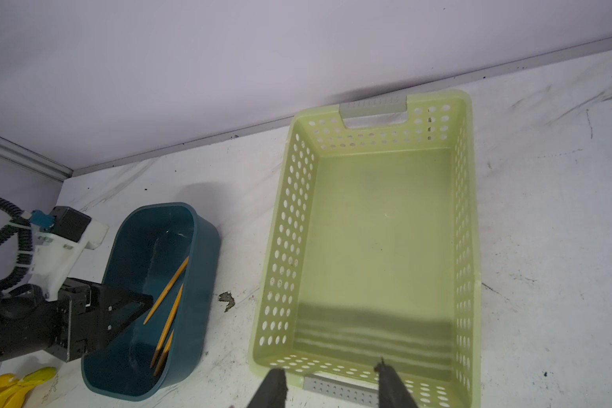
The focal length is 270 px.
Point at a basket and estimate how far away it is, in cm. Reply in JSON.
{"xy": [370, 291], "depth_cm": 32.9}
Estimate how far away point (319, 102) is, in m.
0.45
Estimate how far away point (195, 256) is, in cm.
36.9
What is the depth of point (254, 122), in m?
0.50
